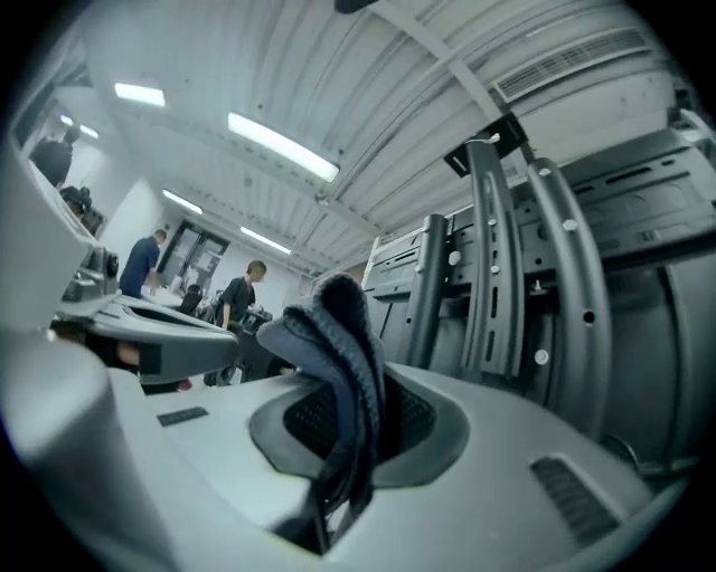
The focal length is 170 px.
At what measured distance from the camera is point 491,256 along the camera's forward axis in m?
0.217

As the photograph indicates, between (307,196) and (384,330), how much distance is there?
2179 millimetres

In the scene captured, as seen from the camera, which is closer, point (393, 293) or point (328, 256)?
point (393, 293)

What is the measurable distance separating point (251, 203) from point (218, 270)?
9.006ft

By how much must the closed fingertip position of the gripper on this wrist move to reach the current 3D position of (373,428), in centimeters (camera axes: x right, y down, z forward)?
(1.3, 2.8, -3.2)

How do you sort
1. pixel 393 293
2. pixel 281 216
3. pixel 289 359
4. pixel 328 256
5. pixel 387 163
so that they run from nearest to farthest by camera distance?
pixel 289 359, pixel 393 293, pixel 387 163, pixel 281 216, pixel 328 256

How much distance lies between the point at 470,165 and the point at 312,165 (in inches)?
57.81

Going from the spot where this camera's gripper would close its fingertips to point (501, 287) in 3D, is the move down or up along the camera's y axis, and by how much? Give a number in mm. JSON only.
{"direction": "up", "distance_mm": 44}

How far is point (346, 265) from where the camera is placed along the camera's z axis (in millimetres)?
3447

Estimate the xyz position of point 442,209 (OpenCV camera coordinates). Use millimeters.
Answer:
(934, -827, 1768)

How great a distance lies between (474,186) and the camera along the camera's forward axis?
29.1 centimetres

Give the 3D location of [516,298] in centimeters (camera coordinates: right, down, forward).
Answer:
(18.9, 2.2, 16.4)

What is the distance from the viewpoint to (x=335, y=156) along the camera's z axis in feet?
5.252

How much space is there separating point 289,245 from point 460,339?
4.112 meters

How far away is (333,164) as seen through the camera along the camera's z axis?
1.313 m

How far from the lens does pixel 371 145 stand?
4.550 ft

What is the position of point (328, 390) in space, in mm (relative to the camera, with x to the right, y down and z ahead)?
(-17, 55, 74)

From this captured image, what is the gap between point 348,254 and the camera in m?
3.765

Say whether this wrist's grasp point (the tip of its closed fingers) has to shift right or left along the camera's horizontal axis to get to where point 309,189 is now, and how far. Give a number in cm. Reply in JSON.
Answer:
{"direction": "left", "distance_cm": 70.5}

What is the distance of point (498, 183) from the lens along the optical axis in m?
0.238

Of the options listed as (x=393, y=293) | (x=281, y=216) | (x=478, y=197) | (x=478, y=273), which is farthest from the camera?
(x=281, y=216)

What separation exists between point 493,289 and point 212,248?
6.193 m

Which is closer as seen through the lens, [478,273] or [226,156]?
[478,273]

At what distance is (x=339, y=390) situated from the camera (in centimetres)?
7.3

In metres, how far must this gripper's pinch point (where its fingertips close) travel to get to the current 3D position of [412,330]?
0.158

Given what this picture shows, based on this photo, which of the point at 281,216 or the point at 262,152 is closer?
the point at 262,152
